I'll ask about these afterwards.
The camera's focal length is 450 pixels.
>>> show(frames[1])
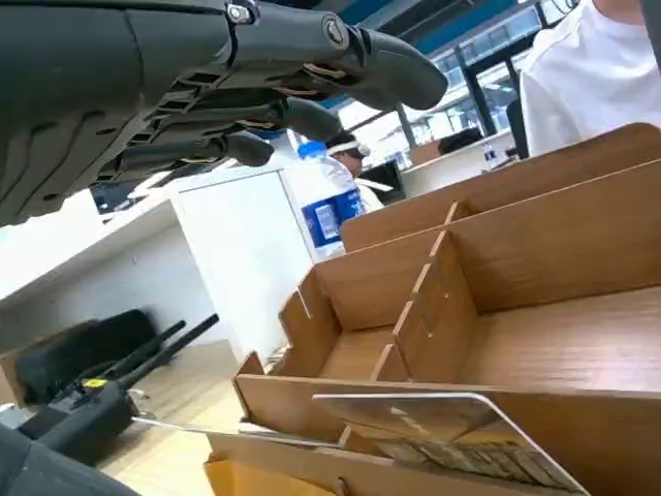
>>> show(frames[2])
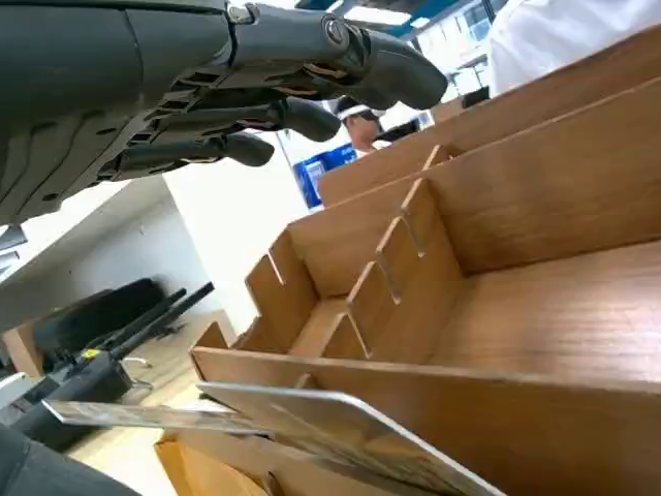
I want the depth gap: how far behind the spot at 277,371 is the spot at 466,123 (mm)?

~38 millimetres.

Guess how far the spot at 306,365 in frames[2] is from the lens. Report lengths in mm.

~134 millimetres.

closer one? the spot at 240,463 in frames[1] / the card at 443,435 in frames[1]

The card at 443,435 in frames[1].

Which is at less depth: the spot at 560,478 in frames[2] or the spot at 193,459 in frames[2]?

The spot at 560,478 in frames[2].

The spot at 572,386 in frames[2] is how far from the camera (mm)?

~80 millimetres.

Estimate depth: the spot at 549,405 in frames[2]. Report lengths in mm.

~84 millimetres.

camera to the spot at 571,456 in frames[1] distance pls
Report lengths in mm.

~122 millimetres.

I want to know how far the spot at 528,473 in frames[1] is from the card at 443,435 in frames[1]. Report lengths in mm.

~21 millimetres.

